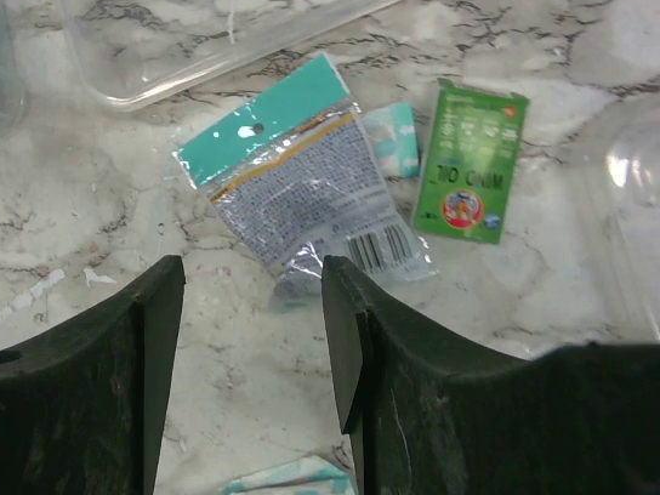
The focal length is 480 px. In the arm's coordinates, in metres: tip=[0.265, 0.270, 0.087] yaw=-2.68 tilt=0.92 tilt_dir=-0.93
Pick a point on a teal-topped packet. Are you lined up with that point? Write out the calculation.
Teal-topped packet: pixel (286, 170)
Going straight down, the gripper lands at: (282, 252)
Offset right in the image ≈ 0.002 m
Offset up in the image ≈ 0.034 m
Image right, in the arm's axes = (cos(yaw), sin(yaw)) = (cos(-2.68), sin(-2.68)) = (-0.895, -0.445)
Image up, in the arm's axes = (-sin(yaw), cos(yaw)) = (0.445, -0.895)
Move = offset right × image right + offset up × image up = 0.002 × (-0.895, -0.445) + 0.034 × (0.445, -0.895) = (0.013, -0.031) m
Target = tip + move = (0.265, 0.270) + (0.013, -0.031) = (0.278, 0.239) m
Length of the move = √(0.013² + (-0.031)²) = 0.034 m
Lined up (within 0.02 m)? 0.034 ≥ 0.02, so no
